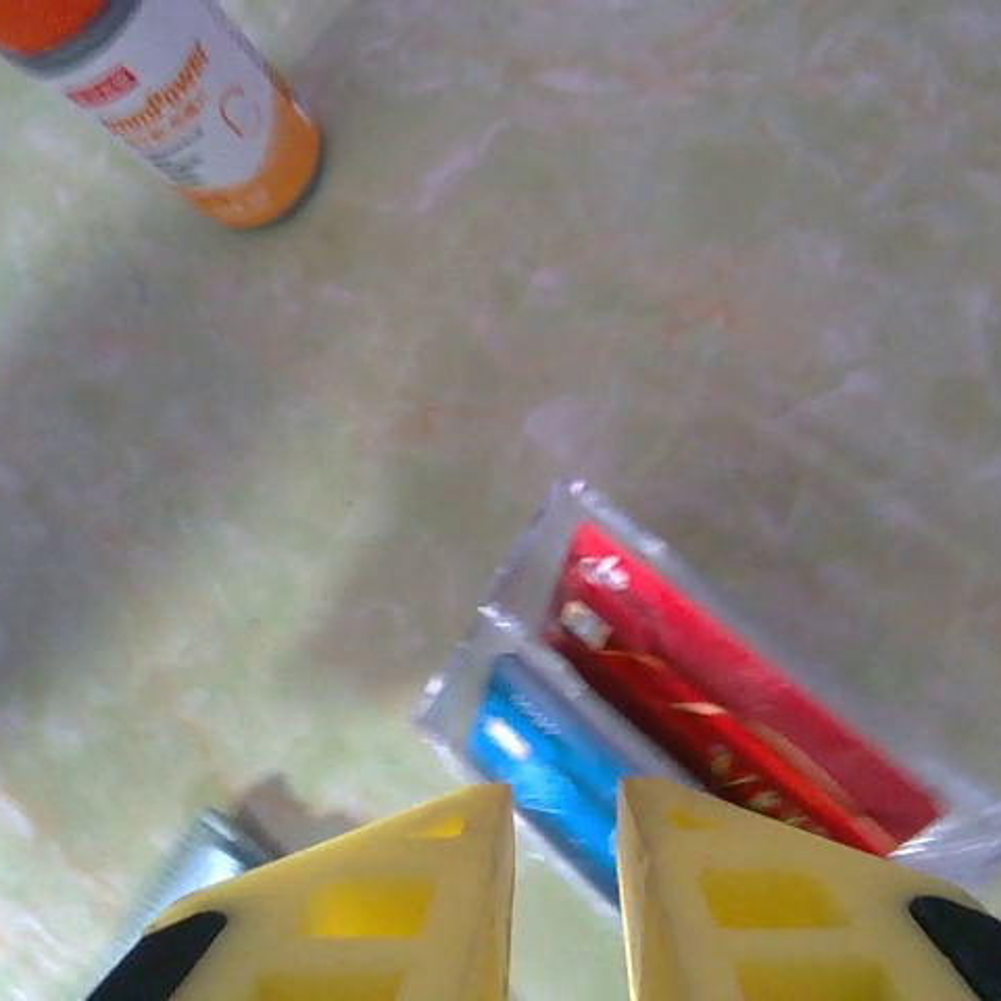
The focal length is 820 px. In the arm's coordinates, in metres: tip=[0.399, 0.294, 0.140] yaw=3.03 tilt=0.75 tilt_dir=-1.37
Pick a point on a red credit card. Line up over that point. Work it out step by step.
Red credit card: pixel (760, 741)
Spot straight below the gripper: (680, 776)
Error right in the picture ≈ 0.017 m
Error up in the picture ≈ 0.007 m
Picture right, in the arm's axes = (cos(yaw), sin(yaw)) = (cos(3.03), sin(3.03)) = (-0.994, 0.111)
Picture up, in the arm's axes = (-sin(yaw), cos(yaw)) = (-0.111, -0.994)
Move = error right · picture right + error up · picture up = 0.017 · (-0.994, 0.111) + 0.007 · (-0.111, -0.994) = (-0.018, -0.005) m
Goal = tip + move = (0.399, 0.294) + (-0.018, -0.005) = (0.381, 0.289) m
Distance to move = √((-0.018)² + (-0.005)²) = 0.019 m
Lined up already (within 0.02 m)? 0.019 < 0.02, so yes
